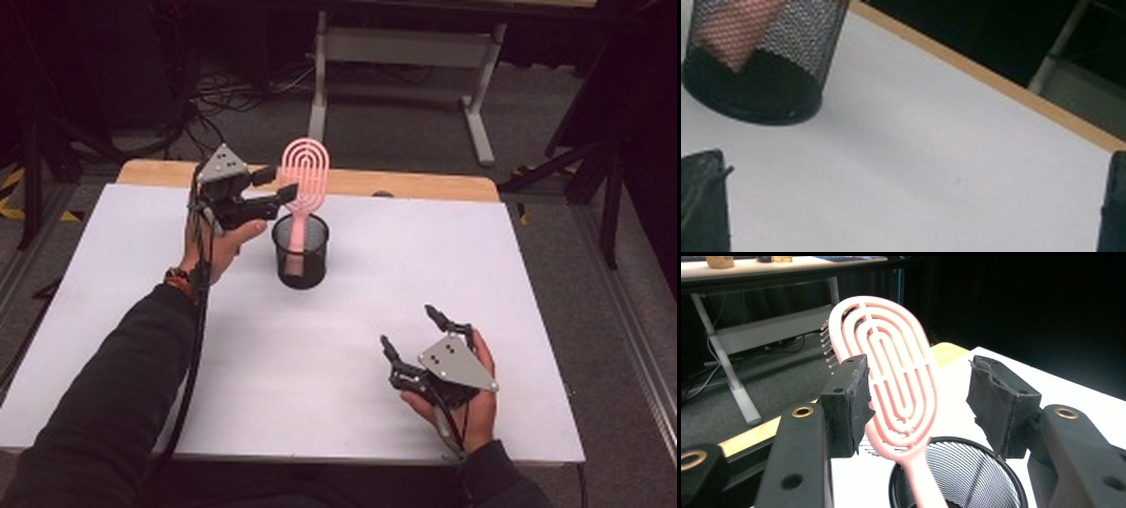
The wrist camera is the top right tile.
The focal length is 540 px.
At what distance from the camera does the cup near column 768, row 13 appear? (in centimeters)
25.8 cm, roughly.
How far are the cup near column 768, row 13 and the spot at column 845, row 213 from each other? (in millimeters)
My estimate is 103 mm.
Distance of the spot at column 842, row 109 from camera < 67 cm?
yes
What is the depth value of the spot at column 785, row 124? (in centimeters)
Estimated at 29.5 cm.
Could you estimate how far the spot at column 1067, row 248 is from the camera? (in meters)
0.293 m, roughly.
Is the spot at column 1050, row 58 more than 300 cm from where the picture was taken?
no
